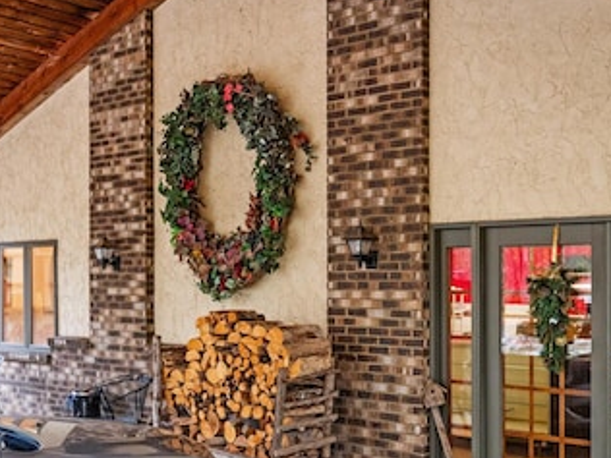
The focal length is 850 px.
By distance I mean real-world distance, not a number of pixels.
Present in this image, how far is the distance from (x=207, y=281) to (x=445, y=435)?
2947 millimetres

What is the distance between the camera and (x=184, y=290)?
883 centimetres

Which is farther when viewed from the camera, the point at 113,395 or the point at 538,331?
the point at 113,395

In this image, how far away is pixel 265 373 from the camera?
6658 mm

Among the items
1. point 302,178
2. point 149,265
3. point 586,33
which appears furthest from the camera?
point 149,265

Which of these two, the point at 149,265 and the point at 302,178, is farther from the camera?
the point at 149,265

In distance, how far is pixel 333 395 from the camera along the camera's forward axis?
23.0ft

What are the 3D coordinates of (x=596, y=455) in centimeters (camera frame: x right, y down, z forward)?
(208, 162, 578)

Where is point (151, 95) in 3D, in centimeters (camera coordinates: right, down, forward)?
(-159, -139, 932)

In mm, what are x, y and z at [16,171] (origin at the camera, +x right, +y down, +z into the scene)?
(-3498, -686, 10948)

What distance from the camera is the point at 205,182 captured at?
8.66 metres

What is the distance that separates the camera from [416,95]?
6817mm

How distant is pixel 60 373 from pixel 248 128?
4005mm

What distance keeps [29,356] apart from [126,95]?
3356 mm

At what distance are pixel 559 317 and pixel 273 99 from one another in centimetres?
336

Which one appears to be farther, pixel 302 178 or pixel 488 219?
pixel 302 178

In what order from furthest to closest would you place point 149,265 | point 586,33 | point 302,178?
point 149,265
point 302,178
point 586,33

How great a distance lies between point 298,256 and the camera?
25.3 feet

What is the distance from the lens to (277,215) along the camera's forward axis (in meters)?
7.68

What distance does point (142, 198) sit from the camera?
9261mm

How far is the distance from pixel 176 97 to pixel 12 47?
2181mm

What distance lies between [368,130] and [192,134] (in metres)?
2.17

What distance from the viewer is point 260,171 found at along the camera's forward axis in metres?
7.79
